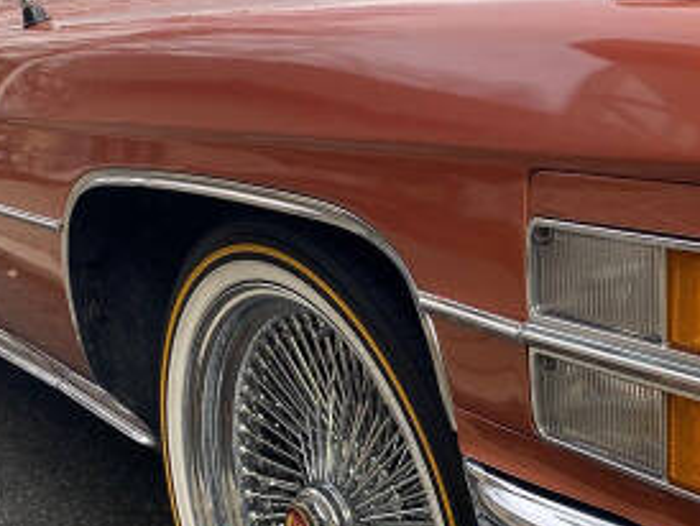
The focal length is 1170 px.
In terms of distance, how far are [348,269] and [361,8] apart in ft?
1.01

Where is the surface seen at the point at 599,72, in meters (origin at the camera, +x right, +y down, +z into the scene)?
(0.21, -0.16, 1.03)

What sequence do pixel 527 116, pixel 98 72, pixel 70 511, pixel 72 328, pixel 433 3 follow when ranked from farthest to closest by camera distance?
1. pixel 70 511
2. pixel 72 328
3. pixel 98 72
4. pixel 433 3
5. pixel 527 116

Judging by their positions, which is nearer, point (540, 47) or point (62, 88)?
point (540, 47)

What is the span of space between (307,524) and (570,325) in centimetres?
84

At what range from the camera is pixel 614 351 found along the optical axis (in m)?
1.06

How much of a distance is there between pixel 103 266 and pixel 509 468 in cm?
108

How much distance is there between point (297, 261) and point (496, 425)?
421 mm

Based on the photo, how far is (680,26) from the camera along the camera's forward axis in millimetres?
1005

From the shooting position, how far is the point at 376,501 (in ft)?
5.64

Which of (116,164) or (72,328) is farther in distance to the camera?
(72,328)

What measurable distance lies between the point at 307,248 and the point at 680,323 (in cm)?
62

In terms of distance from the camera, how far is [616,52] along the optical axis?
102cm

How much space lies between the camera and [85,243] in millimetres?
2071

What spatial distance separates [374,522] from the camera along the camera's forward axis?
5.73ft

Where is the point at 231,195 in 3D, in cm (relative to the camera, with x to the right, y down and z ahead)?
(-15, -9, 155)

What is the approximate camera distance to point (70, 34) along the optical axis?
196 centimetres

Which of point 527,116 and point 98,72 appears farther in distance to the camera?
point 98,72

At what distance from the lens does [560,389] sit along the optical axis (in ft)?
3.74

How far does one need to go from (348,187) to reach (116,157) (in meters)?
0.58

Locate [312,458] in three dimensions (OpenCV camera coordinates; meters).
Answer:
(-0.06, 0.31, 1.86)

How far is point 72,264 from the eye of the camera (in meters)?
2.09

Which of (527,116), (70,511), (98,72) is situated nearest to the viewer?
(527,116)
